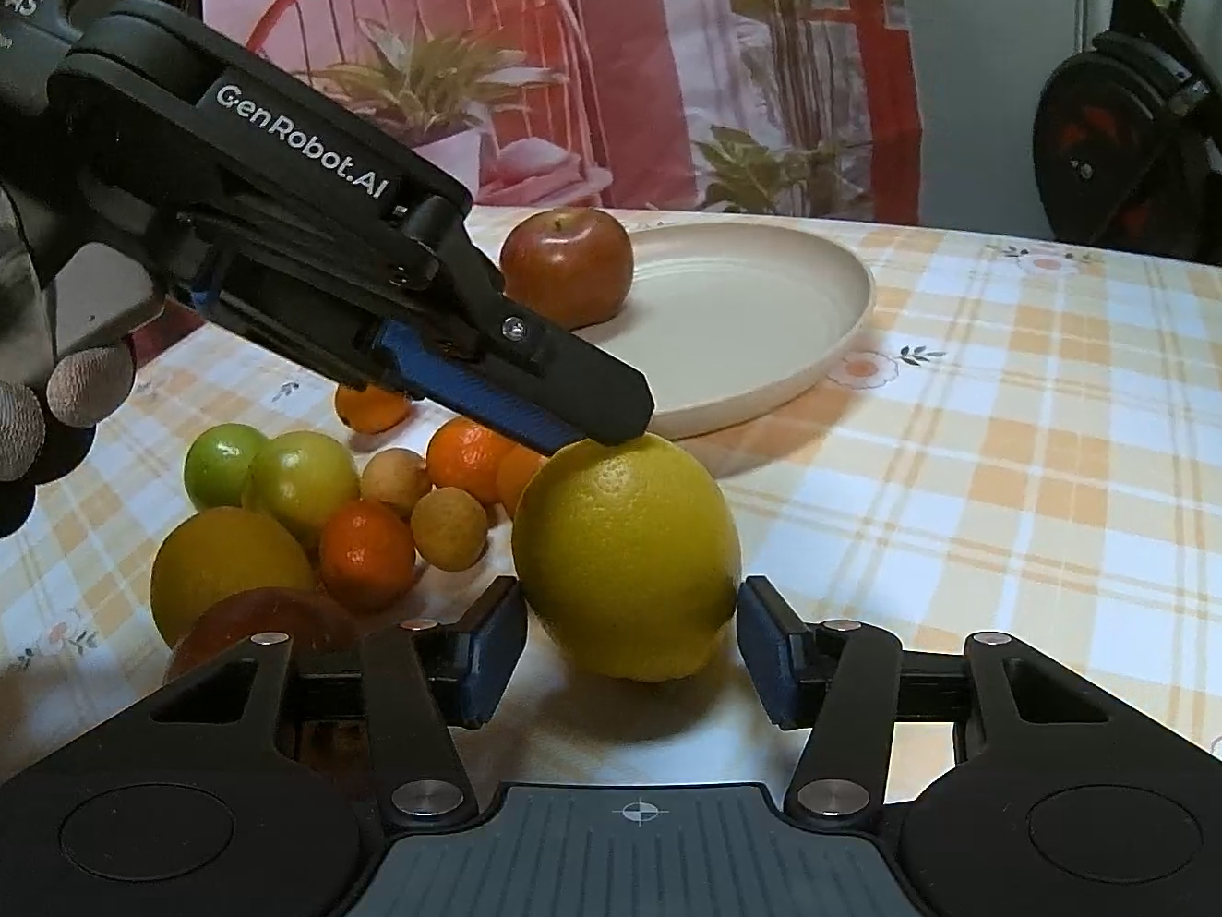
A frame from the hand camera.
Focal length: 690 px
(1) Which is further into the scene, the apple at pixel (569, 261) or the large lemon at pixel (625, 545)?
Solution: The apple.
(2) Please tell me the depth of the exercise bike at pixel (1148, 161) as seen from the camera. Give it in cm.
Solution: 84 centimetres.
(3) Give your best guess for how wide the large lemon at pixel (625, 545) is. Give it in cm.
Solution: 5 centimetres.
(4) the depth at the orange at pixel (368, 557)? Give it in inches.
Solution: 8 inches.
